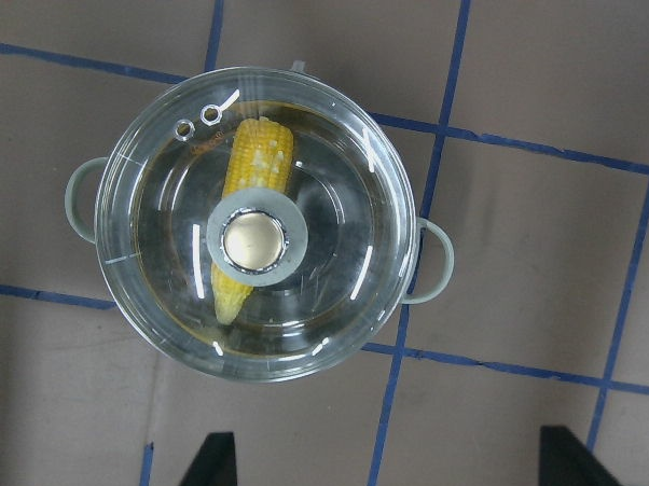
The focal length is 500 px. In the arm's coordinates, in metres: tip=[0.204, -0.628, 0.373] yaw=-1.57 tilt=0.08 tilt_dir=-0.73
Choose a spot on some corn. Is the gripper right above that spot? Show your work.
Corn: at (260, 162)
Going straight down, the gripper lands at: (345, 312)
Error right in the image ≈ -0.069 m
Error up in the image ≈ 0.127 m
Image right, in the arm's axes = (cos(yaw), sin(yaw)) = (cos(-1.57), sin(-1.57)) = (0.001, -1.000)
Image up, in the arm's axes = (-sin(yaw), cos(yaw)) = (1.000, 0.001)
Move = error right × image right + error up × image up = -0.069 × (0.001, -1.000) + 0.127 × (1.000, 0.001) = (0.127, 0.069) m
Goal = tip + move = (0.204, -0.628) + (0.127, 0.069) = (0.331, -0.559) m
Length of the move = √(0.127² + 0.069²) = 0.145 m
Lined up (within 0.02 m)? 0.145 ≥ 0.02, so no
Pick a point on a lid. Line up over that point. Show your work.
Lid: at (257, 245)
Going straight down, the gripper lands at: (345, 312)
Error right in the image ≈ -0.061 m
Error up in the image ≈ 0.059 m
Image right, in the arm's axes = (cos(yaw), sin(yaw)) = (cos(-1.57), sin(-1.57)) = (0.001, -1.000)
Image up, in the arm's axes = (-sin(yaw), cos(yaw)) = (1.000, 0.001)
Move = error right × image right + error up × image up = -0.061 × (0.001, -1.000) + 0.059 × (1.000, 0.001) = (0.059, 0.061) m
Goal = tip + move = (0.204, -0.628) + (0.059, 0.061) = (0.263, -0.567) m
Length of the move = √(0.059² + 0.061²) = 0.085 m
Lined up before moving (within 0.02 m)? 0.085 ≥ 0.02, so no
